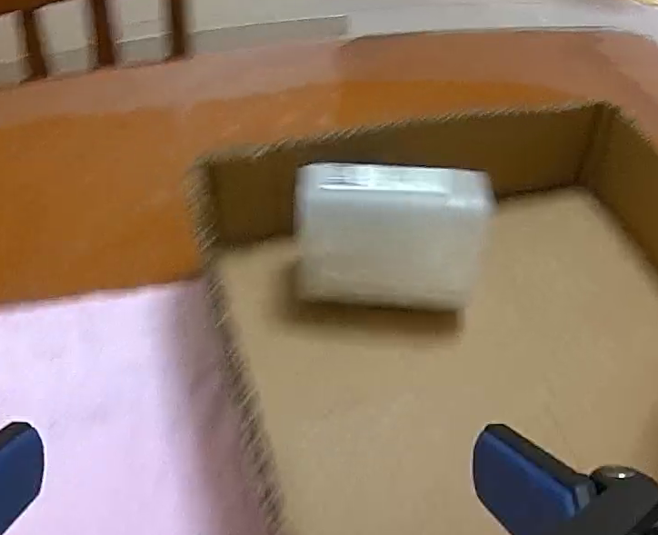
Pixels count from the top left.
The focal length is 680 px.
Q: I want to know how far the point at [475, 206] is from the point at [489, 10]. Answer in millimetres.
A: 2381 millimetres.
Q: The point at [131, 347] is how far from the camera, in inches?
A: 12.4 inches.
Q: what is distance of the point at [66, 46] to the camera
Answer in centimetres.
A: 171.0 centimetres.
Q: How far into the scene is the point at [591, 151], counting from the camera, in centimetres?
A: 38.6 centimetres.
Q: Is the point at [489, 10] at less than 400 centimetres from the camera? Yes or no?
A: Yes.
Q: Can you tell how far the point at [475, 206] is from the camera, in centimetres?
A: 28.8 centimetres.
